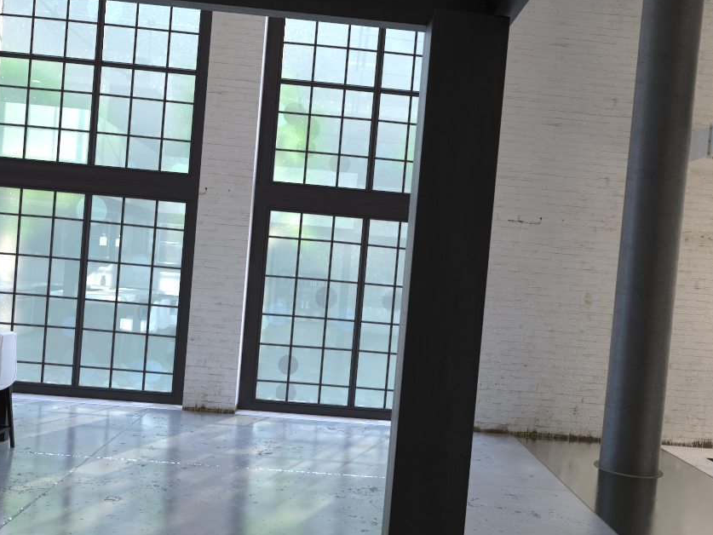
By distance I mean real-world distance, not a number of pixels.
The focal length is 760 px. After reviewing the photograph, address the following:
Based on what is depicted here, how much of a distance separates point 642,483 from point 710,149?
10.6ft

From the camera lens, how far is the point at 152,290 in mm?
8272

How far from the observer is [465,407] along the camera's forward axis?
5.09 feet

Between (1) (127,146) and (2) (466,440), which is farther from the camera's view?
(1) (127,146)

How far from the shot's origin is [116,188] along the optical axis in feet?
26.9

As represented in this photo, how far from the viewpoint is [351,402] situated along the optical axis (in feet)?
27.3

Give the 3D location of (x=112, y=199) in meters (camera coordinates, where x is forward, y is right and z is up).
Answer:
(8.26, -2.64, 0.73)

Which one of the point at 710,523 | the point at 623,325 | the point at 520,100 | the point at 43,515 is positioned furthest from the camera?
the point at 520,100

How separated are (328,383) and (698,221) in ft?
14.4

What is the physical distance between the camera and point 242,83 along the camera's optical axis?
7.98m

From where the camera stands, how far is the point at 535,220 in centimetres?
807

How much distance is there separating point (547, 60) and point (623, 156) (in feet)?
4.29

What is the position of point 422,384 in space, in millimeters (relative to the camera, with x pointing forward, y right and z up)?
(1547, 137, -242)

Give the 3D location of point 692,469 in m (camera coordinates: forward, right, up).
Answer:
(7.09, 3.21, -1.93)

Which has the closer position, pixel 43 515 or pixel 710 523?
pixel 43 515

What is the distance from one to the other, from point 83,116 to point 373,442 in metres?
4.65

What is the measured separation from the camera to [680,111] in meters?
6.67

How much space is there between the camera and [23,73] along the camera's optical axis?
8229 millimetres

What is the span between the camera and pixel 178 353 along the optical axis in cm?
822

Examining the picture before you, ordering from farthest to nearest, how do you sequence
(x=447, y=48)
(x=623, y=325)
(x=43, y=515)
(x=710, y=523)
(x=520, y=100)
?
(x=520, y=100) > (x=623, y=325) > (x=710, y=523) > (x=43, y=515) > (x=447, y=48)

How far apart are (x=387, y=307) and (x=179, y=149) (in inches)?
112

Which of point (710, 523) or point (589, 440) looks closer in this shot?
point (710, 523)

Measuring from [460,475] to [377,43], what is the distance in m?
7.37
